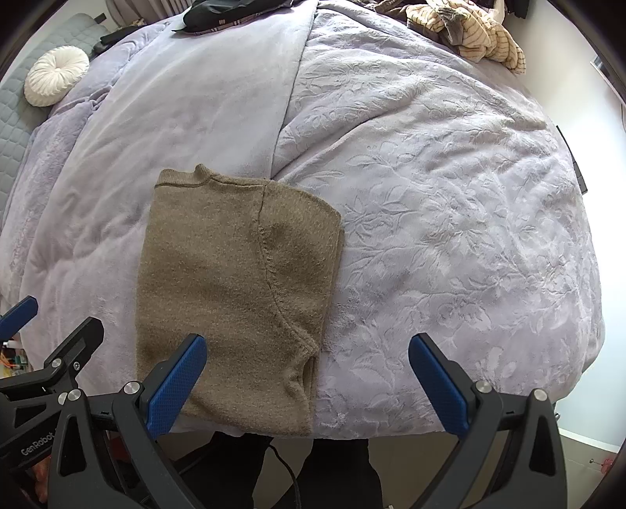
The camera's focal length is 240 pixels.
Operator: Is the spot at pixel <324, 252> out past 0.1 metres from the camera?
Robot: Yes.
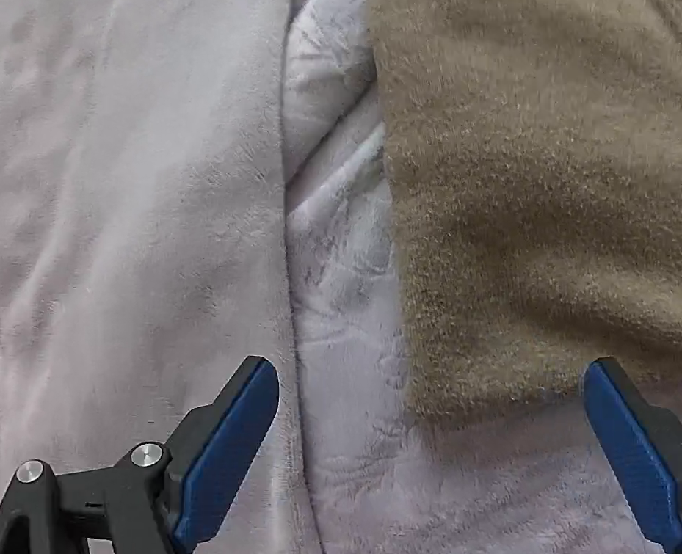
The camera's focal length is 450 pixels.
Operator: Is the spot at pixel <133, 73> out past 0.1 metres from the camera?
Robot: Yes.
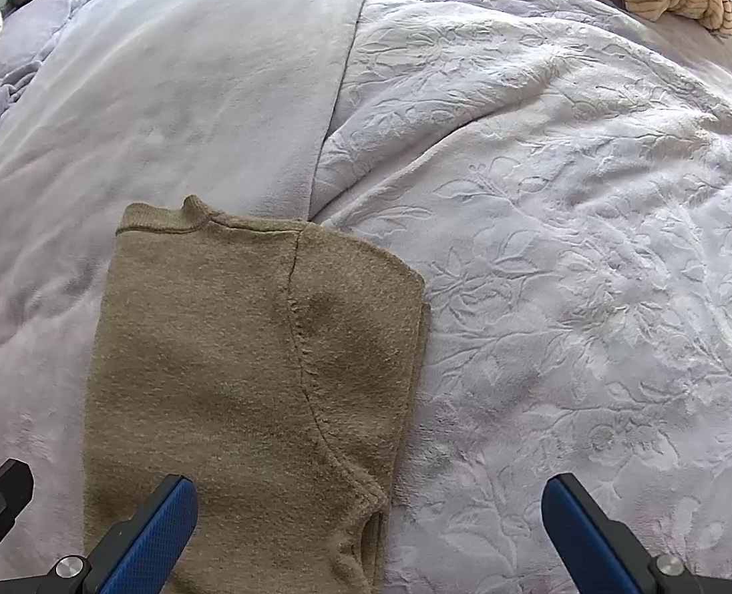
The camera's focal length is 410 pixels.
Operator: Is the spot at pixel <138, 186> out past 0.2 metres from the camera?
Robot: Yes.
